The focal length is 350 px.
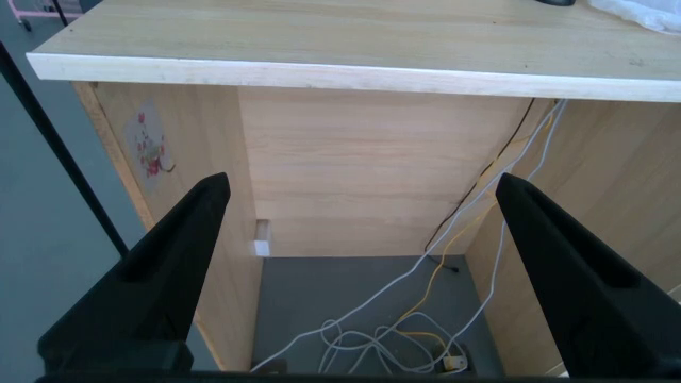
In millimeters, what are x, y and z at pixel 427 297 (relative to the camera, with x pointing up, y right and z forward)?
(-320, 282, 1162)

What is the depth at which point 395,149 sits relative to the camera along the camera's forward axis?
909mm

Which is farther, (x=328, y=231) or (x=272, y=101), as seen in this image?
(x=328, y=231)

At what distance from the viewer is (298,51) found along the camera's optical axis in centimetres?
23.6

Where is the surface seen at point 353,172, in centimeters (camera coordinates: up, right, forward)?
(7.3, 3.4, 95.6)

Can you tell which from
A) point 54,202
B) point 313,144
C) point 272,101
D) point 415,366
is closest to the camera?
point 272,101

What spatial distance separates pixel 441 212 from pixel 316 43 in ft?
3.020

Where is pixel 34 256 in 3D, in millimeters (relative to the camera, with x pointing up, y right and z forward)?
(-193, -1052, 1201)

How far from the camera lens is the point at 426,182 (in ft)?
3.291

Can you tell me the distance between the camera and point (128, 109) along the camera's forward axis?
30.4 centimetres

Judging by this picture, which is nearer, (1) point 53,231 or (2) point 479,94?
(2) point 479,94

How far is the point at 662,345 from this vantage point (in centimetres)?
7.1

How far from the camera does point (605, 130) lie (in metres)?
0.700

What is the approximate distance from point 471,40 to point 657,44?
0.183m

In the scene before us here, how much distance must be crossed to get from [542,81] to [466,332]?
1029 millimetres

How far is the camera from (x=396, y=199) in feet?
3.421

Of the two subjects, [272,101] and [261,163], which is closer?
[272,101]

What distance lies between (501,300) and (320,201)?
24.15 inches

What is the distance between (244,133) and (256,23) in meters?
0.583

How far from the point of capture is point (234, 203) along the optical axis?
74.5cm

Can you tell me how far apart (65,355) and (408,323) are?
1130mm

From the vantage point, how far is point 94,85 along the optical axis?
0.839 ft

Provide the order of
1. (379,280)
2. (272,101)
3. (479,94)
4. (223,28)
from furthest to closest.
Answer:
(379,280), (272,101), (223,28), (479,94)
